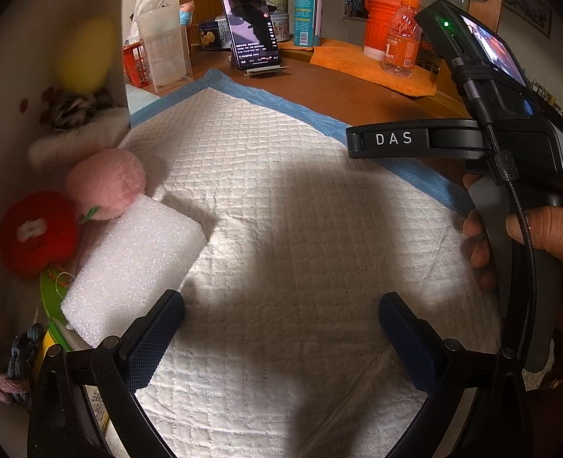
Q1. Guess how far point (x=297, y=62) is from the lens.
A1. 38.3 centimetres

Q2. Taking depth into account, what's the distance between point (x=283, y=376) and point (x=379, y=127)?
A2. 13.7 centimetres

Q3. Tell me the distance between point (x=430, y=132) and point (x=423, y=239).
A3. 7.2 centimetres

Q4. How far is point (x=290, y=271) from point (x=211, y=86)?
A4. 27.9 centimetres

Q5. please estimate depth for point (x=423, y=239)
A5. 13.8 centimetres

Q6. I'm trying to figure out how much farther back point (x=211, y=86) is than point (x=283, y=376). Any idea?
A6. 17.6 centimetres

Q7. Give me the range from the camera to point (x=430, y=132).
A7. 10.1 centimetres

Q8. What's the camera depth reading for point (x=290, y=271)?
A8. 12.3 centimetres

